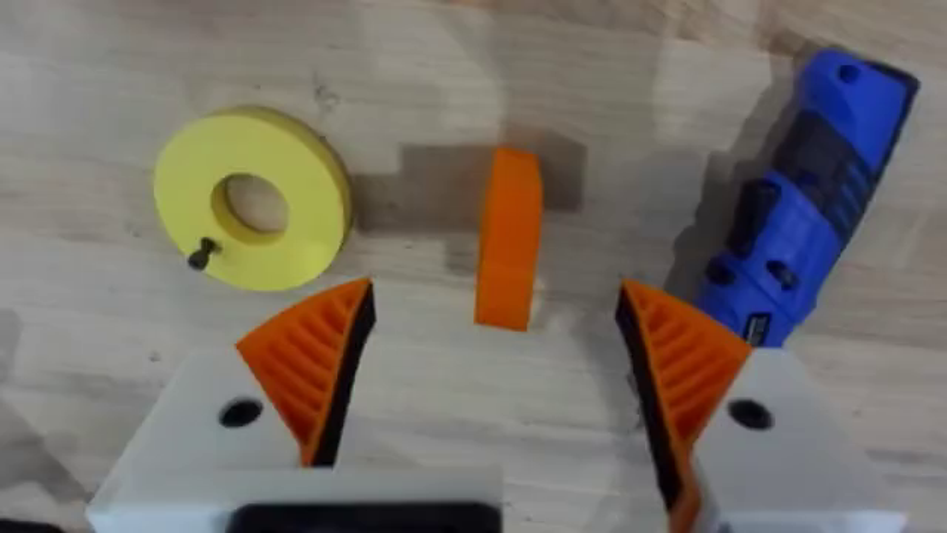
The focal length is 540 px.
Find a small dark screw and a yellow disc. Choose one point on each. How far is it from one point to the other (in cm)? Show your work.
Small dark screw: at (199, 258), depth ≈ 25.4 cm
Yellow disc: at (247, 139), depth ≈ 23.9 cm
Gap across the image ≈ 6.0 cm
Depth gap = 25.4 - 23.9 = 1.5 cm
Straight-line distance = sqrt(gap across the image^2 + depth gap^2) = sqrt(6.0^2 + 1.5^2) = 6.2 cm
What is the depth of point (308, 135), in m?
0.247
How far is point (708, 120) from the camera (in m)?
0.248
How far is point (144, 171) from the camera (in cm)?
26.4
